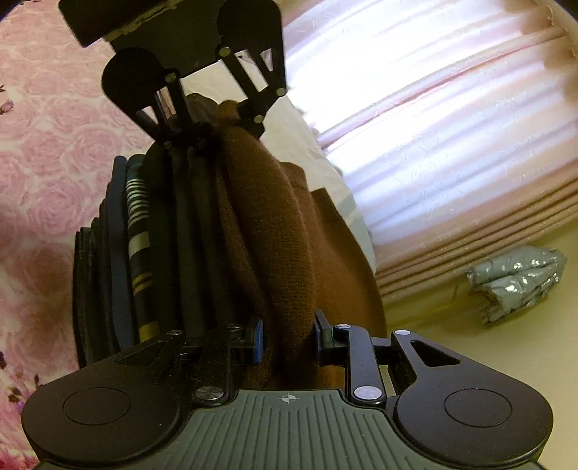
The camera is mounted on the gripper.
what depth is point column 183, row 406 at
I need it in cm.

It's about 5.2 cm away.

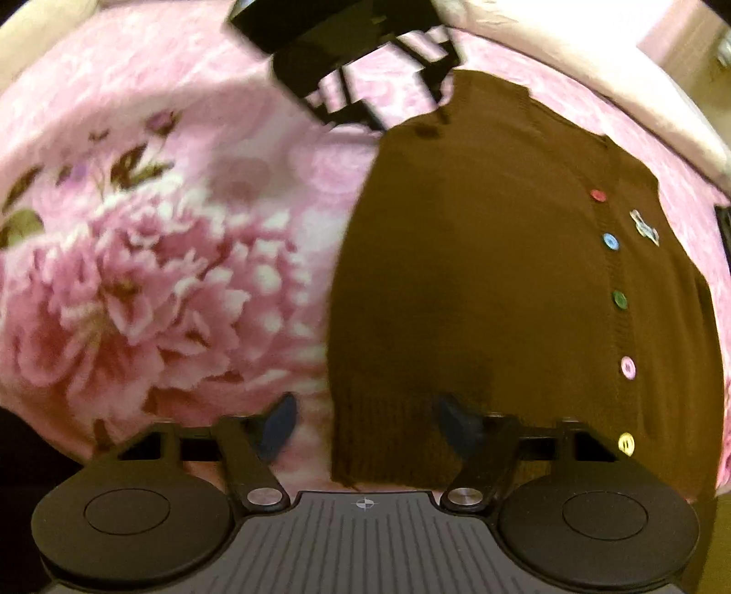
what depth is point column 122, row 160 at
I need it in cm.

It's about 21.6 cm away.

